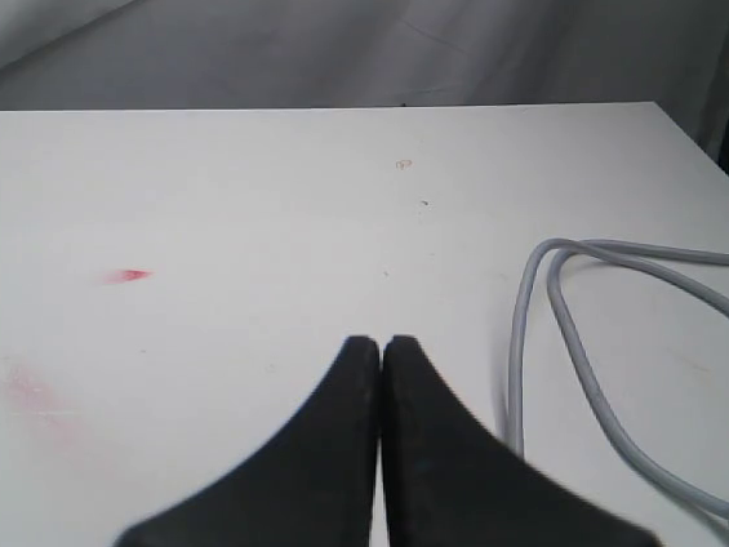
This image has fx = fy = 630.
[request] Which is the far one, pixel <262, 431> or pixel <630, 168>?
[reply] pixel <630, 168>
[request] What's the camera's distance to pixel <143, 152>, in inches? Leave out the unit.
[reply] 22.8
[request] how far away is pixel <591, 350> from the camera in this shot
Answer in inches. Leave out the unit.
[reply] 14.9
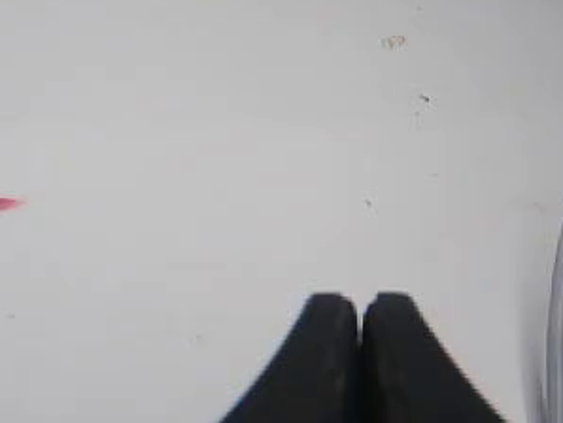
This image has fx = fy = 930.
[request] Which is the far one, pixel <118, 174> or pixel <329, 72>?
[reply] pixel <329, 72>
[request] What's the camera's distance to pixel <27, 233>, in inches? Leave out the unit.
[reply] 16.8
[request] how far away is pixel <403, 352> from the camera in this shot
Answer in inches. Leave out the unit.
[reply] 3.9
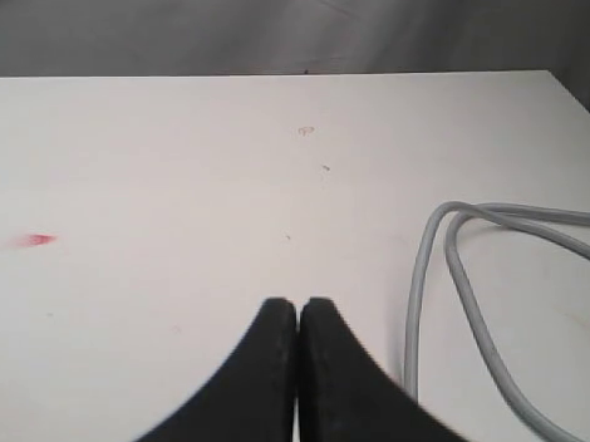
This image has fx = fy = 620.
[request] Which is the far one, pixel <127, 435> or pixel <457, 64>?
[reply] pixel <457, 64>
[request] What's the camera's distance to pixel <50, 132>, in inches? Leave out the unit.
[reply] 21.7
[request] how far away is pixel <227, 384> from the camera in this shot
Answer in inches. Leave out the unit.
[reply] 3.3
